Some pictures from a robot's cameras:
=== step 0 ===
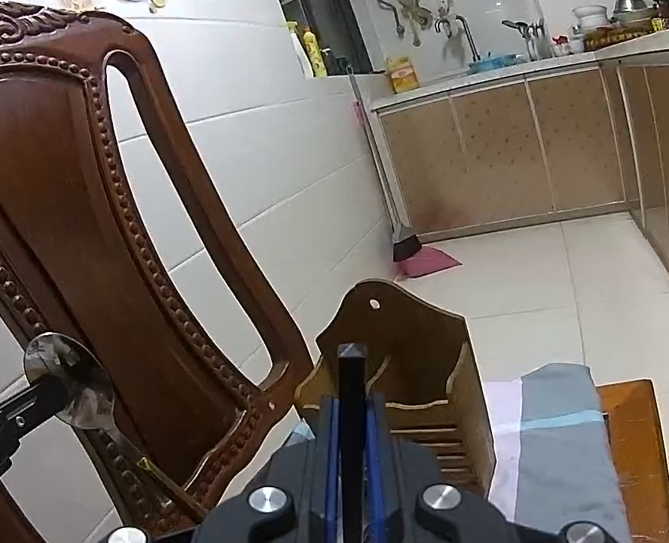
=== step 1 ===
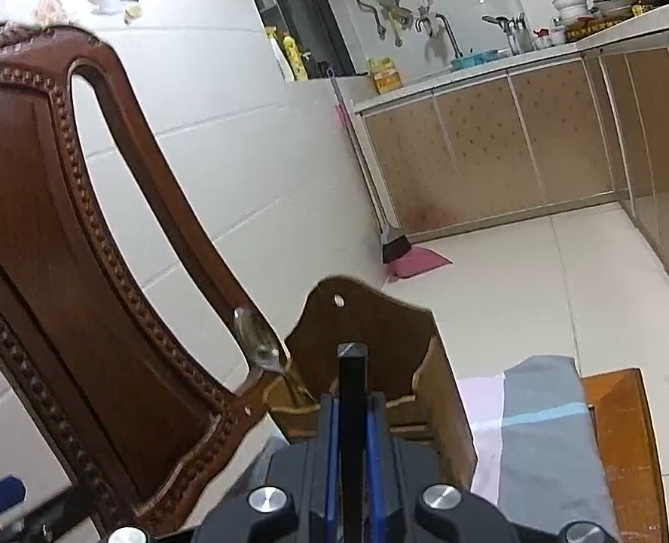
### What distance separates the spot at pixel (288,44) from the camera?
177 cm

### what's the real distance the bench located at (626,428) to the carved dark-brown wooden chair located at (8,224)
58 cm

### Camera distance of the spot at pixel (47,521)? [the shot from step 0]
59 cm

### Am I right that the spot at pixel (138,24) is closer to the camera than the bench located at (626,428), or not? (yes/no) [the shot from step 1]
no

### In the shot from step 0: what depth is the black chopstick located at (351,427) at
10 cm

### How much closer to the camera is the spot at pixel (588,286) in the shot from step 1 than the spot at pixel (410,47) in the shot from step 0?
111 cm

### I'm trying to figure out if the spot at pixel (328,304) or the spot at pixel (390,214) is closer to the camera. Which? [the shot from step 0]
the spot at pixel (328,304)

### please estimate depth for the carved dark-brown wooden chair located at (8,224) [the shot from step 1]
33 cm

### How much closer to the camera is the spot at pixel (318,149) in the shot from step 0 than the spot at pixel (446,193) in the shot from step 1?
64 cm

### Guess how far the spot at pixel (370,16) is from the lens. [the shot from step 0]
250 cm

